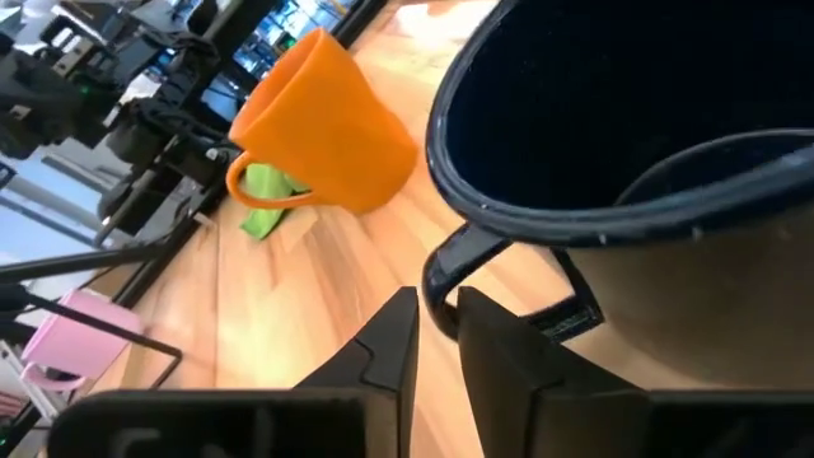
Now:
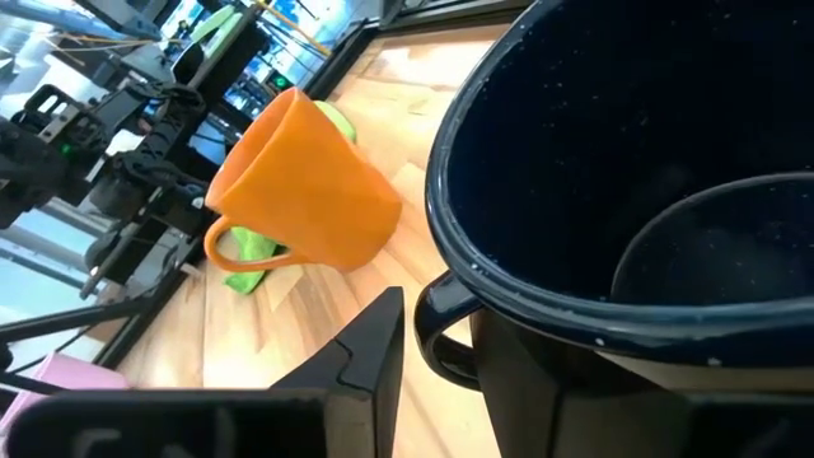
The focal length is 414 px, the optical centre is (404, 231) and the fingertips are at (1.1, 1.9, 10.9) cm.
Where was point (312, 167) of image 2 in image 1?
[333, 105]
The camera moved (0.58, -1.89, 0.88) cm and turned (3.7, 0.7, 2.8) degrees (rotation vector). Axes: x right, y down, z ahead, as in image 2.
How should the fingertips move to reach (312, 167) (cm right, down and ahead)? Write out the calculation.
Match in image 1: (333, 105)
Lens distortion: small
With the camera's turn undone = (333, 105) rotated by (-3.7, -0.7, -2.8) degrees = (324, 137)
Parallax in y = 137 - 167 = -30 px
Pixels from centre = 137 - 231 = -94 px
Depth = (focal length * move down - pixels from centre * move ahead) / parallax = (414 * (-1.89) - (-94) * 0.88) / (-30) = (-782.46 - (-82.72)) / (-30) = -699.74 / (-30) = 23.3 cm
Right of the camera = (x - centre x) * depth / focal length = (312 - 404) * 23.3 / 414 = -5.2 cm
Down from the camera = (y - centre y) * depth / focal length = (167 - 231) * 23.3 / 414 = -3.6 cm
Offset = (right, down, depth) - fingertips = (-5.2, -3.6, 23.3) - (1.1, 1.9, 10.9) = (-6.3, -5.5, 12.4) cm
Between the fingers? no
